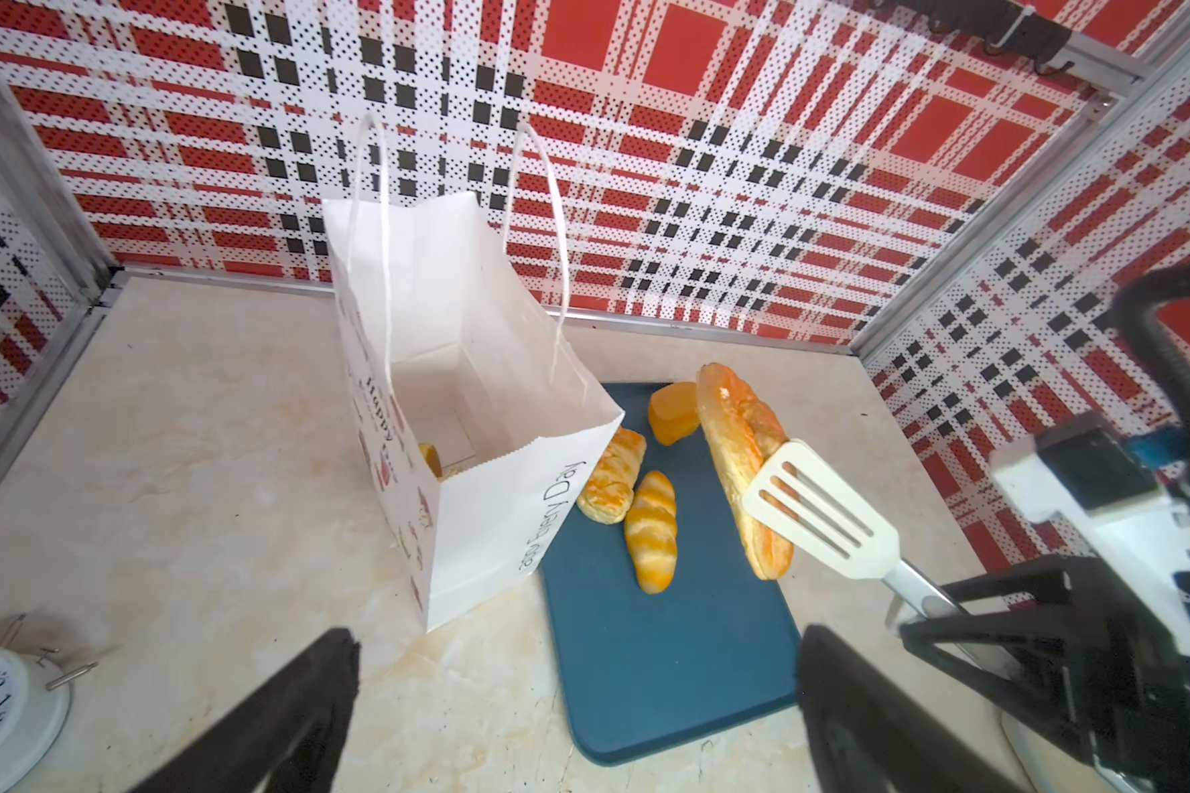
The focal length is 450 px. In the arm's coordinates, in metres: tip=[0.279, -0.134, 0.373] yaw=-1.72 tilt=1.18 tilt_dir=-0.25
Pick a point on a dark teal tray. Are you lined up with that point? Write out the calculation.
Dark teal tray: at (676, 665)
Where the gripper would land if lowered straight down: (461, 772)
Error right in the image ≈ 0.195 m
Error up in the image ≈ 0.079 m
Image right, in the arm's axes = (cos(yaw), sin(yaw)) = (cos(-1.72), sin(-1.72)) = (-0.149, -0.989)
Image up, in the arm's axes = (-sin(yaw), cos(yaw)) = (0.989, -0.149)
Move = error right × image right + error up × image up = 0.195 × (-0.149, -0.989) + 0.079 × (0.989, -0.149) = (0.049, -0.205) m
New position = tip + move = (0.279, -0.134) + (0.049, -0.205) = (0.328, -0.339) m
Distance to move = √(0.049² + (-0.205)²) = 0.211 m
Lined up (within 0.02 m)? 0.211 ≥ 0.02, so no
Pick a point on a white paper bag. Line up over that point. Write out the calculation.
White paper bag: at (480, 540)
Where the gripper would land if lowered straight down: (461, 772)
Error right in the image ≈ -0.015 m (measured parallel to the ground, though from here the point appears right of the landing spot)
Error up in the image ≈ 0.104 m
Image right, in the arm's axes = (cos(yaw), sin(yaw)) = (cos(-1.72), sin(-1.72)) = (-0.149, -0.989)
Image up, in the arm's axes = (-sin(yaw), cos(yaw)) = (0.989, -0.149)
Move = error right × image right + error up × image up = -0.015 × (-0.149, -0.989) + 0.104 × (0.989, -0.149) = (0.105, -0.001) m
New position = tip + move = (0.279, -0.134) + (0.105, -0.001) = (0.384, -0.135) m
Distance to move = √(0.105² + (-0.001)²) = 0.105 m
Lined up before the move (within 0.02 m)? 0.105 ≥ 0.02, so no
